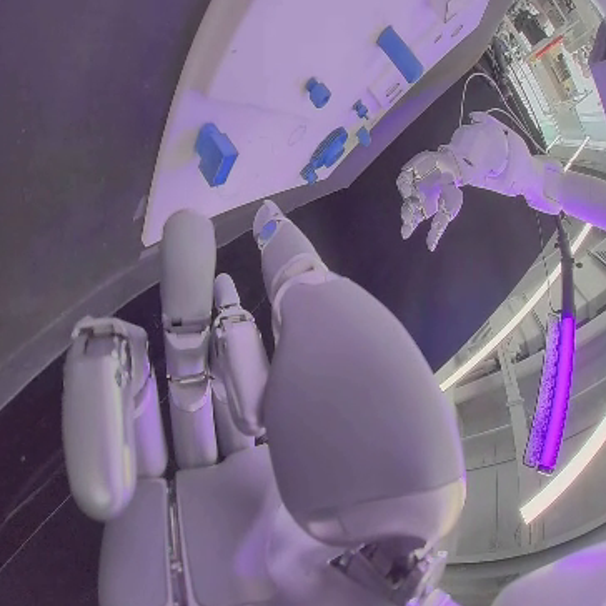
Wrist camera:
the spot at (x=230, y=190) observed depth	8.3 inches
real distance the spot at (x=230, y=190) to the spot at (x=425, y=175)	13.3 inches
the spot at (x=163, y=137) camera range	3.6 inches
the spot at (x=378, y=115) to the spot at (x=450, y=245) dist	40.4 inches
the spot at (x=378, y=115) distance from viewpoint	13.5 inches
